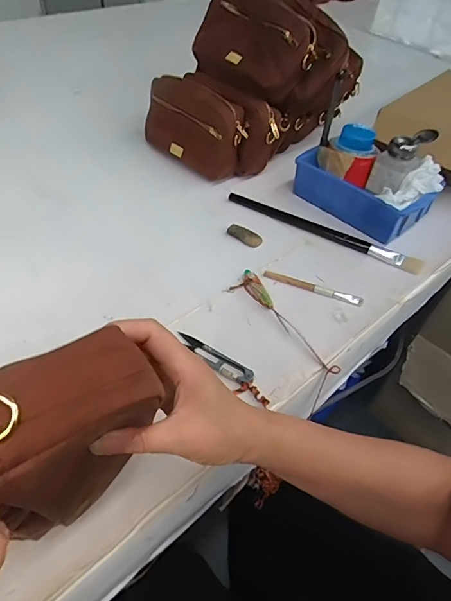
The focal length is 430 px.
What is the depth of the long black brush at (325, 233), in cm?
63.4
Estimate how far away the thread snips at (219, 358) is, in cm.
46.6
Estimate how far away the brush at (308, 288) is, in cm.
55.0
